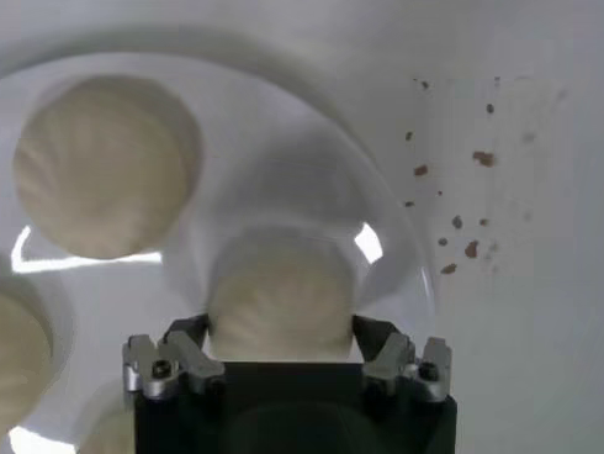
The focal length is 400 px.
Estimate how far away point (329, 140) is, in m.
0.21
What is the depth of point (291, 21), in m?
0.23
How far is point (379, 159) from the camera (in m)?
0.24
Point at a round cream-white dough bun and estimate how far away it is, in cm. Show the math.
Pixel: (105, 157)
Opposite edges: (82, 256), (125, 78)
Apparent span = sqrt((125 - 82)^2 + (256 - 78)^2) = 183 px
Real span: about 9.3 cm
Distance = focal length * real span / apparent span = 400 * 9.3 / 183 = 20.3 cm
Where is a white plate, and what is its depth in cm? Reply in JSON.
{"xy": [289, 175], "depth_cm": 22.0}
